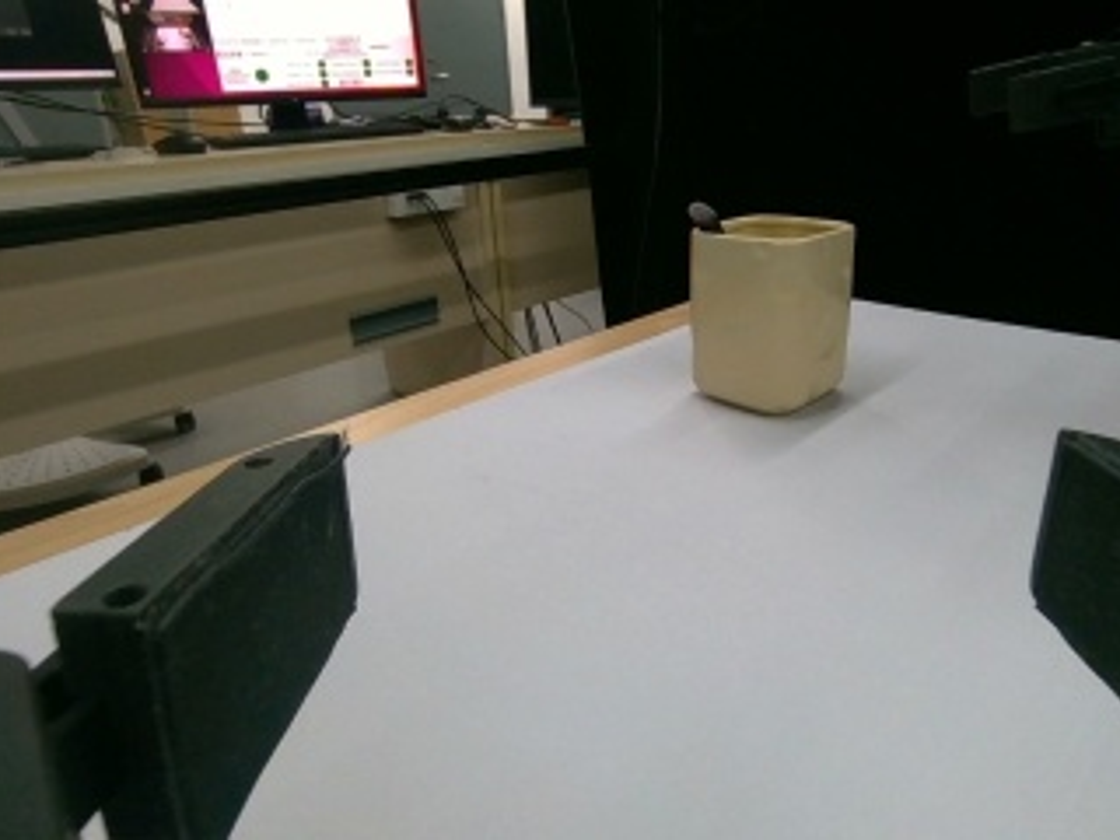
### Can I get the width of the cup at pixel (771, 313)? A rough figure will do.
10 centimeters.

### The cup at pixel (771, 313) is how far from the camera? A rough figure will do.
44 centimeters.

